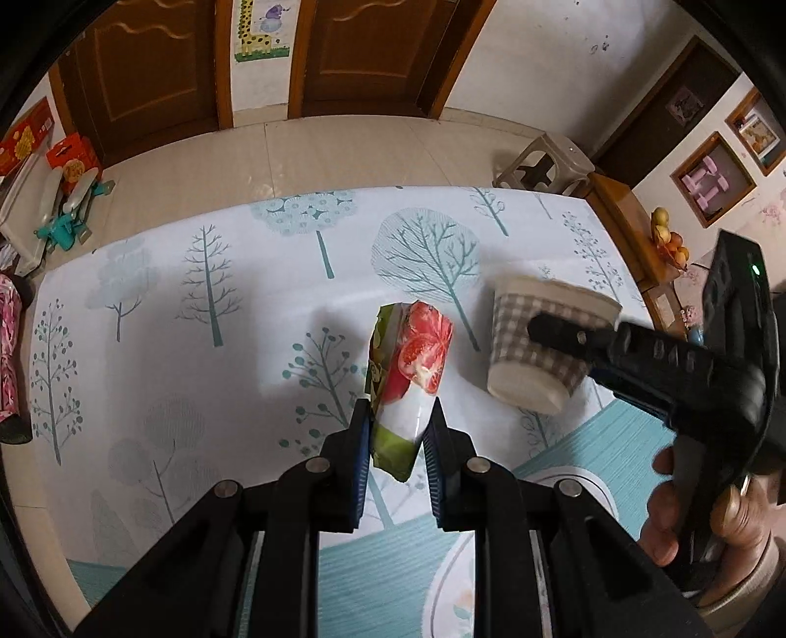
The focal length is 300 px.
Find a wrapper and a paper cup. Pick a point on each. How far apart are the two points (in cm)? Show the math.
Wrapper: pixel (410, 342), depth ≈ 9.7 cm
Paper cup: pixel (533, 377), depth ≈ 16.1 cm
Difference in the image plane ≈ 8.0 cm
Depth difference = 16.1 - 9.7 = 6.4 cm
Straight-line distance = √(difference in the image plane² + depth difference²) = √(8.0² + 6.4²) = 10.2 cm
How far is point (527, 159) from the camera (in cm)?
139.4
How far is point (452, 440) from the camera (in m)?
0.086
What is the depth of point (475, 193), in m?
0.270
